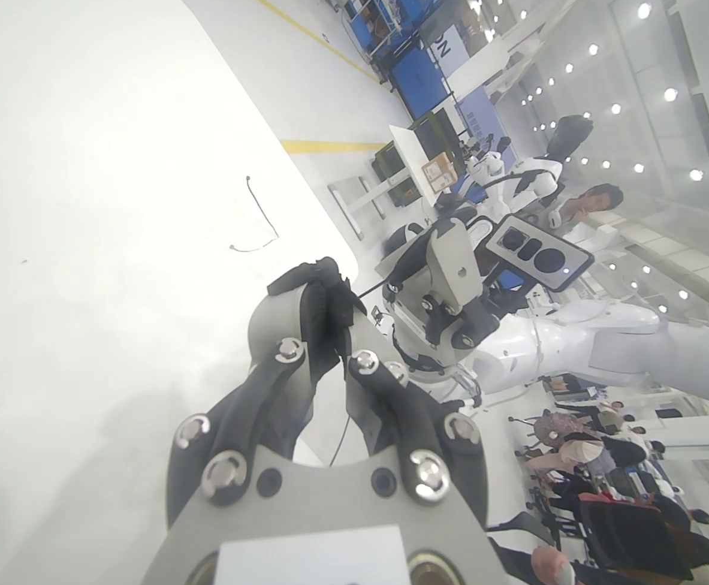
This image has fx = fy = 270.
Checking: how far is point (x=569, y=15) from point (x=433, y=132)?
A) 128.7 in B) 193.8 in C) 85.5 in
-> B
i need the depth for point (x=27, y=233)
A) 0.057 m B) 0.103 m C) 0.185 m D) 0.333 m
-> C
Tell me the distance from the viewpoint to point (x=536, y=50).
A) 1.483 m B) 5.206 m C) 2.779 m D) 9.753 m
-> B
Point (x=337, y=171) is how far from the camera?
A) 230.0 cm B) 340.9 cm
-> A
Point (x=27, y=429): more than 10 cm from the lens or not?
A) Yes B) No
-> A
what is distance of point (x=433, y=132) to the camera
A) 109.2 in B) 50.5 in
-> A
